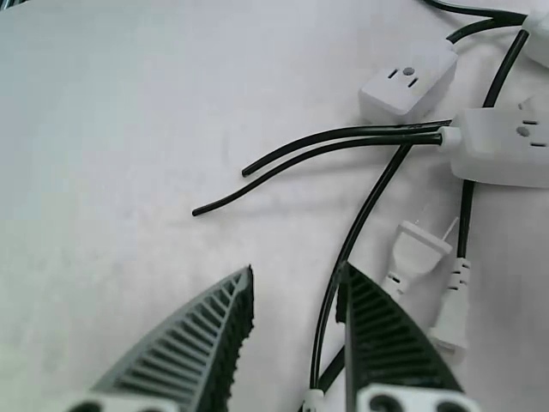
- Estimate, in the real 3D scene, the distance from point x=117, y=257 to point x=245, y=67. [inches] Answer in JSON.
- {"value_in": 6.3}
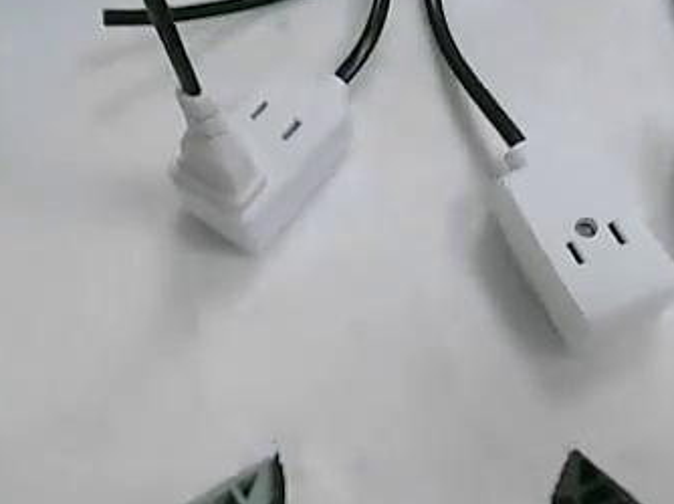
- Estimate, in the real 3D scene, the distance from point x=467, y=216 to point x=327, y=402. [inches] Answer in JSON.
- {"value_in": 2.6}
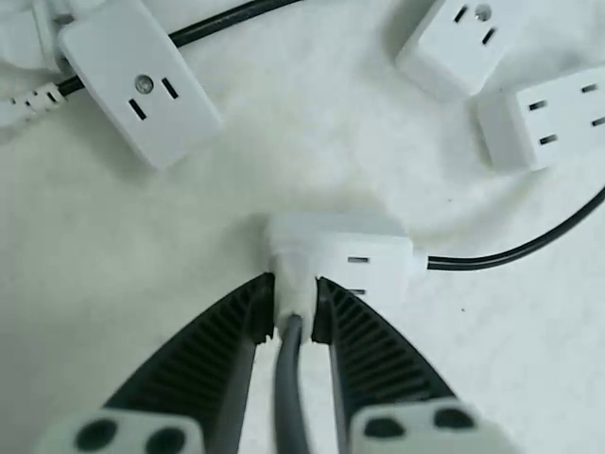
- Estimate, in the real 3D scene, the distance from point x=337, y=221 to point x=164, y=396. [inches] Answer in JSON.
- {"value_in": 3.5}
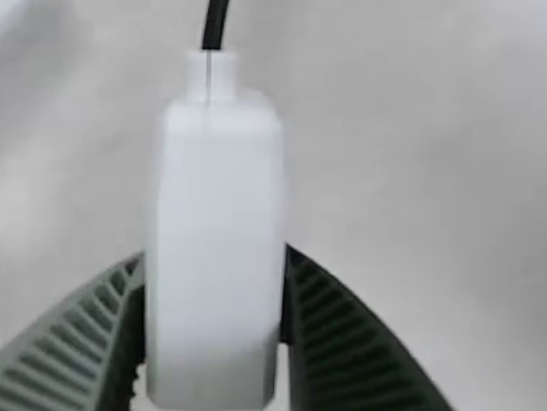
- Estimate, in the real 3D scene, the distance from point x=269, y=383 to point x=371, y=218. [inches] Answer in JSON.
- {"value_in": 2.2}
